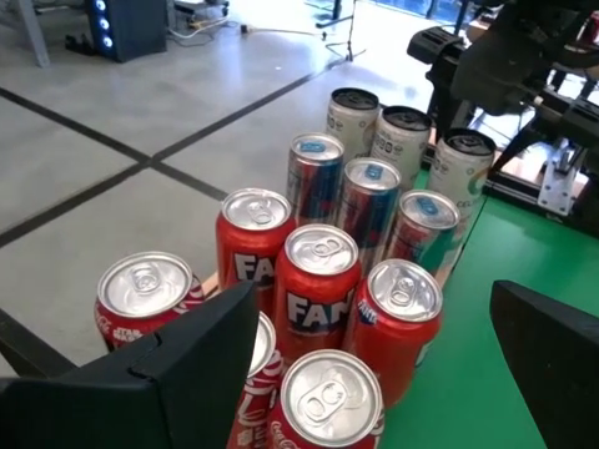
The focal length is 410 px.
| closer: pixel [192, 241] or the red cans seen at [316, 293] | the red cans seen at [316, 293] |
| pixel [170, 332] depth value | 7.7 centimetres |
| distant one of pixel [478, 241], pixel [66, 212] | pixel [66, 212] |
| camera-to-pixel [202, 164] distance | 200.3 centimetres |
| which nearer pixel [166, 104] or pixel [507, 196] | pixel [507, 196] |
